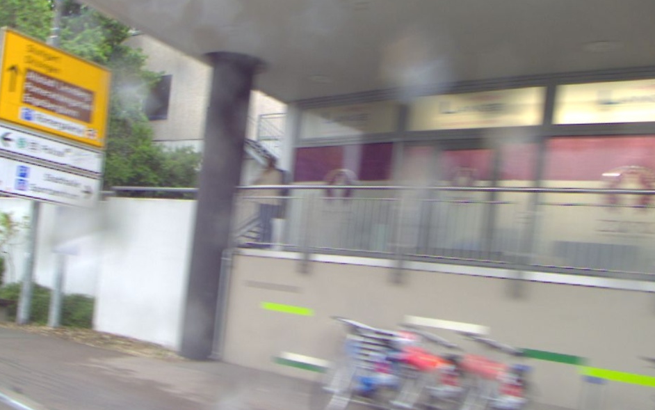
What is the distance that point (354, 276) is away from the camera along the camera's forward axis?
10071 mm

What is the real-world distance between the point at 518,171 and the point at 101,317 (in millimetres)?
7995

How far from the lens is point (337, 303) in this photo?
1018 cm

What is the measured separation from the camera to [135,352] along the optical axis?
11.3m

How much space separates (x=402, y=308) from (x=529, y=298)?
1692mm

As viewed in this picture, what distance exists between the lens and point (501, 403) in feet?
24.2

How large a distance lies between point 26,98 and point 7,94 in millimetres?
376

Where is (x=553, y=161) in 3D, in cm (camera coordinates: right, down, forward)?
(341, -60, 1107)

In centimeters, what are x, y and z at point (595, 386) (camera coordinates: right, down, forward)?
(287, 189, 757)

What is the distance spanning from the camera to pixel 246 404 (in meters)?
8.04

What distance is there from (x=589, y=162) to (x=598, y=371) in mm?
3627

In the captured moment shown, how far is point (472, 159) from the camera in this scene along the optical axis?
1173 cm

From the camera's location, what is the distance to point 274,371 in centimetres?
1057

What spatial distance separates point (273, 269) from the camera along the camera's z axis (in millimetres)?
10971

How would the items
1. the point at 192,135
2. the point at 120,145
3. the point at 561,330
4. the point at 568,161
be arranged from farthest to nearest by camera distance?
the point at 192,135, the point at 120,145, the point at 568,161, the point at 561,330

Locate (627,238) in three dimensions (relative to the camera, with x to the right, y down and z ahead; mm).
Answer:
(4260, 493, 10377)

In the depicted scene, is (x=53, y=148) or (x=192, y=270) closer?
(x=192, y=270)

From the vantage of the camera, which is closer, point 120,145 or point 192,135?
point 120,145

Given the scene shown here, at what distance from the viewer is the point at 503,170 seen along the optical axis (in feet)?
37.4

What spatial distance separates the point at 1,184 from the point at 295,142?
18.6ft

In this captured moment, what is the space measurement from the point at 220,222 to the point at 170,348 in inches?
95.6

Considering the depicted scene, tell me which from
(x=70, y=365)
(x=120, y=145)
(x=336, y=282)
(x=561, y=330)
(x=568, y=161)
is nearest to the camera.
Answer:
(x=561, y=330)
